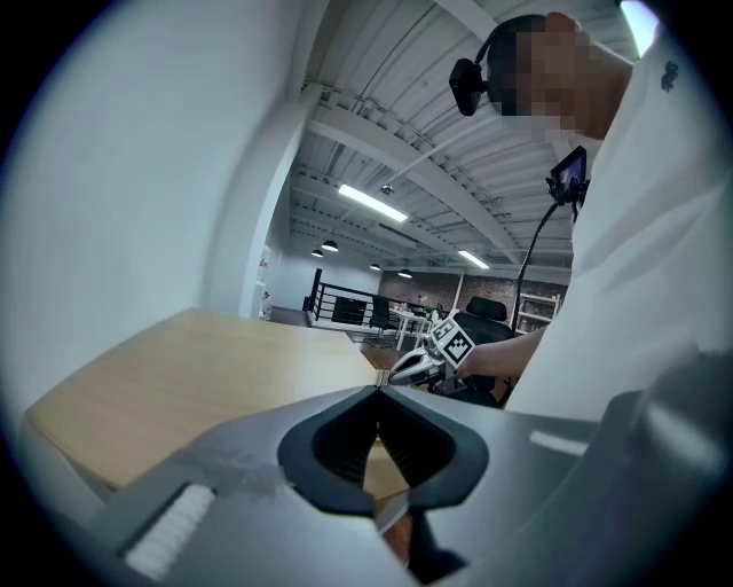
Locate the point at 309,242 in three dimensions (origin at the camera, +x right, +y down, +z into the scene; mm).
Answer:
(-1879, -1634, 5029)

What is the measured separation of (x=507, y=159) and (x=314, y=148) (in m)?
2.707

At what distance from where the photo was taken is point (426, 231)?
4.334 metres

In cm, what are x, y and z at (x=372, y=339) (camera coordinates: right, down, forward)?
(3.6, 98.9, 380.1)

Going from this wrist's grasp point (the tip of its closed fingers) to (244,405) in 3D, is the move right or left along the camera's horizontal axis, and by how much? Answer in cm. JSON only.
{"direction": "left", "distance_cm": 32.7}

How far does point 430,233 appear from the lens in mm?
4373

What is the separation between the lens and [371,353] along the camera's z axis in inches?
119.38

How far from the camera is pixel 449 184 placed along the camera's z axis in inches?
83.42

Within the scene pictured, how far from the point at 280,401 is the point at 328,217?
17.425 feet

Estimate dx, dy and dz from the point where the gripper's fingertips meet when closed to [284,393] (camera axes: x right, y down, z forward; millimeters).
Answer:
(-262, 235, 330)

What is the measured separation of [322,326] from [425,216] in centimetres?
343.5

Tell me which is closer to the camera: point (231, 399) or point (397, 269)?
point (231, 399)

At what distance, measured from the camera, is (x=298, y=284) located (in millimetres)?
5029

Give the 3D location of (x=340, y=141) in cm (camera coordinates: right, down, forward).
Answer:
(-33.9, -172.0, 154.5)

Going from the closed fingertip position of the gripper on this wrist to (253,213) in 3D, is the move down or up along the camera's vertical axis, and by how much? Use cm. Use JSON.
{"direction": "up", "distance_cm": 67.0}

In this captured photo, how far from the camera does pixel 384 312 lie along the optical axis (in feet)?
11.094

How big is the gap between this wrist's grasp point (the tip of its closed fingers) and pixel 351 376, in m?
0.616

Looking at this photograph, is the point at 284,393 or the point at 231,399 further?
the point at 284,393

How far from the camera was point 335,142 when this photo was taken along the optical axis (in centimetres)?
197.9

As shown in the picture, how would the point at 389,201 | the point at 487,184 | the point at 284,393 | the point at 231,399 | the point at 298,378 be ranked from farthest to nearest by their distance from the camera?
the point at 389,201 → the point at 487,184 → the point at 298,378 → the point at 284,393 → the point at 231,399

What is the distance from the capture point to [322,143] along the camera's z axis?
2.033 meters

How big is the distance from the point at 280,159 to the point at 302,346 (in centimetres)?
143.5

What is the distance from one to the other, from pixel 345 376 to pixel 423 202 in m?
3.462

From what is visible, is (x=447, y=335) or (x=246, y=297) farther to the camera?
(x=246, y=297)

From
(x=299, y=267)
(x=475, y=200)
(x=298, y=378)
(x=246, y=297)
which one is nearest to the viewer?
(x=298, y=378)

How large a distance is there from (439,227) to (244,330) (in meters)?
4.426

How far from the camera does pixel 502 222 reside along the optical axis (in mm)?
2826
